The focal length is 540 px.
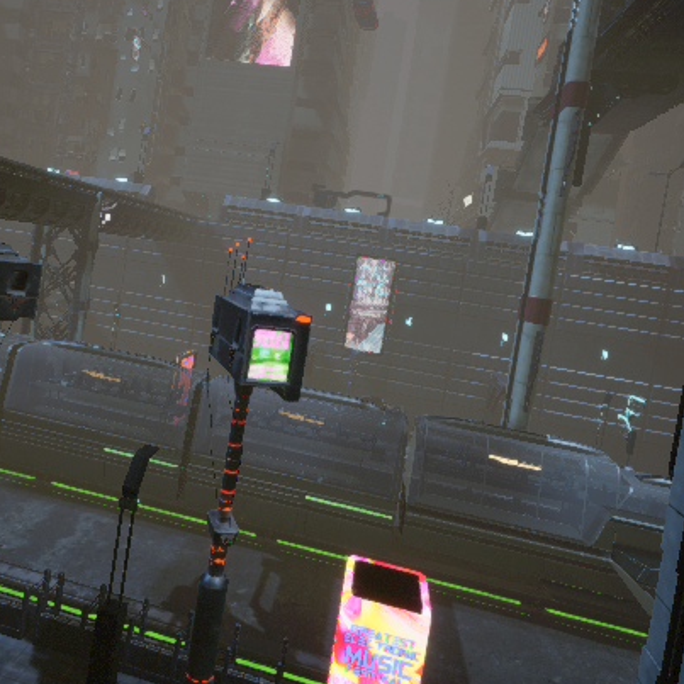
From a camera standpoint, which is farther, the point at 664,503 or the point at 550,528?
the point at 664,503

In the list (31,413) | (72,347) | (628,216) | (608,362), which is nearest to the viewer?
(72,347)

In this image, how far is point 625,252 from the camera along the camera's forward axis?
3680cm

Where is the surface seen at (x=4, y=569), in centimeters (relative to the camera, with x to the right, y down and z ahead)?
(-1030, 681, 1634)

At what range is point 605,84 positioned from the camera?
2307 centimetres

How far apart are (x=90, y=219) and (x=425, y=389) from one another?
2374 centimetres

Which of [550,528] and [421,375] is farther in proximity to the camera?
[421,375]

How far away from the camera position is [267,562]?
21338 mm

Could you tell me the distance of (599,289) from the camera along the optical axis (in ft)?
119

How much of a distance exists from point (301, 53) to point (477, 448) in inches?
1465

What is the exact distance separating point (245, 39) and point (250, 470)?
62234mm

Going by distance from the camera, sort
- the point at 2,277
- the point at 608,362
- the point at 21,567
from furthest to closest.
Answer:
the point at 608,362
the point at 21,567
the point at 2,277

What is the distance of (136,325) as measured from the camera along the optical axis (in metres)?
38.8

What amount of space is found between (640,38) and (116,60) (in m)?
50.4

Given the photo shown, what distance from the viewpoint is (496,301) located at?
36.8m

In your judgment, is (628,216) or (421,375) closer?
(421,375)

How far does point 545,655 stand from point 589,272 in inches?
951

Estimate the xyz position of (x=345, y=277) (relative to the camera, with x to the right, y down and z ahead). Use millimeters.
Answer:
(69, -4631, 37293)

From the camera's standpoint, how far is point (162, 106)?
168ft

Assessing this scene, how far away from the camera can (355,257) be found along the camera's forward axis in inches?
1468

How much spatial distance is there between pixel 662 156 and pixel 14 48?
71.7 m

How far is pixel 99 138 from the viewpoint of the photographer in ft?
176

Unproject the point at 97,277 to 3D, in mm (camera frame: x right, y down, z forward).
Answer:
(-18514, -4948, 38759)
